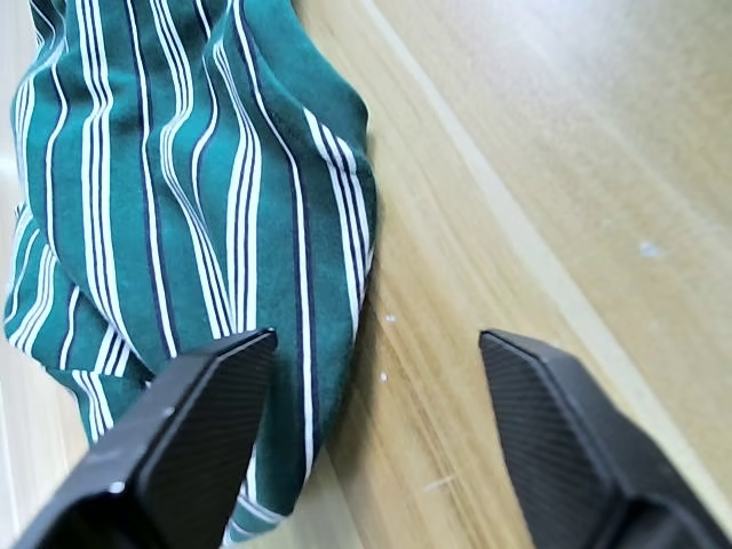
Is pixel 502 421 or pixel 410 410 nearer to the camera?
pixel 502 421

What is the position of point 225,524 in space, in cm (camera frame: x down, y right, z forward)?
(4.6, -3.0, 7.1)

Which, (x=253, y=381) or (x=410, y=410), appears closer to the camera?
(x=253, y=381)

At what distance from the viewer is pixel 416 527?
0.342 ft

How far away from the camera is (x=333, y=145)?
0.112 m

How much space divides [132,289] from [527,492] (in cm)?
15.1

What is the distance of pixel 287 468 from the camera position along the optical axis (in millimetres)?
99

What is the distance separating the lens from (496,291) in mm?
97

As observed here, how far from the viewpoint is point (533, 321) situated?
92mm

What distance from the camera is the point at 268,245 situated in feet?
0.377

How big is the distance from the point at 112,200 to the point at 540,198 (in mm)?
164

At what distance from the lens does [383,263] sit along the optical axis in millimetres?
115

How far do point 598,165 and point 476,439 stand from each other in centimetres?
7.8

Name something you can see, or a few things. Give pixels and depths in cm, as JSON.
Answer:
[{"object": "T-shirt", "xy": [196, 206], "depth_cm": 13.1}]

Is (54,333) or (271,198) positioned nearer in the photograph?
(271,198)

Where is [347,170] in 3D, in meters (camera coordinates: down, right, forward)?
(-0.041, -0.008, 0.112)

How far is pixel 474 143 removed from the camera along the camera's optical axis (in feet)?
0.336
